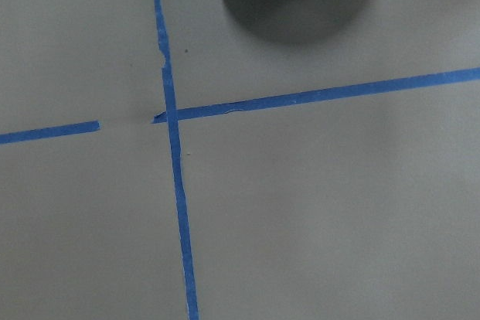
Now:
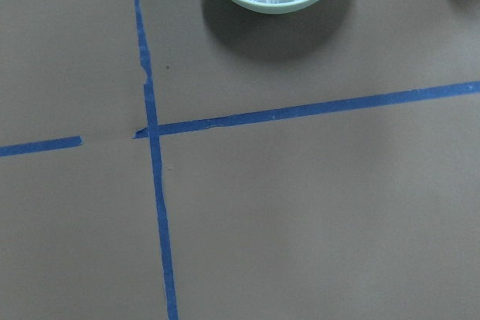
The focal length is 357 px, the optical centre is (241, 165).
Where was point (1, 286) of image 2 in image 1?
[19, 271]
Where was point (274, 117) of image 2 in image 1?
[294, 102]
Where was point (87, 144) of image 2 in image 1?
[105, 129]
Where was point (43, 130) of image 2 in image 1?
[61, 115]
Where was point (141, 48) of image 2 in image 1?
[160, 31]
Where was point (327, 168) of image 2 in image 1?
[349, 154]
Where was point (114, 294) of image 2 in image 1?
[133, 280]
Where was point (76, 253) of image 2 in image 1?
[95, 238]
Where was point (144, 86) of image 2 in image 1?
[163, 69]
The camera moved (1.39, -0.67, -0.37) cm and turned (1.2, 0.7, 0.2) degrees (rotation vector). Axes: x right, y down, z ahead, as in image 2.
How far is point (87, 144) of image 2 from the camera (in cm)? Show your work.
In image 1: (105, 129)
Lens distortion: small
Corrected for the turn = (105, 129) rotated by (-1.2, -0.7, -0.2) degrees = (100, 137)
Disparity in x = 100 - 87 = 13 px
Pixels from centre = 100 - 241 = -141 px
Depth = (focal length · move right - pixels from centre · move ahead) / disparity = (357 · 1.39 - (-141) · (-0.37)) / 13 = (496.23 - 52.17) / 13 = 444.06 / 13 = 34.2 cm
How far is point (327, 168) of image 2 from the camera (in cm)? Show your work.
In image 1: (349, 154)
Lens distortion: small
Corrected for the turn = (349, 154) rotated by (-1.2, -0.7, -0.2) degrees = (344, 161)
Disparity in x = 344 - 327 = 17 px
Pixels from centre = 344 - 241 = 103 px
Depth = (focal length · move right - pixels from centre · move ahead) / disparity = (357 · 1.39 - 103 · (-0.37)) / 17 = (496.23 - (-38.11)) / 17 = 534.34 / 17 = 31.4 cm
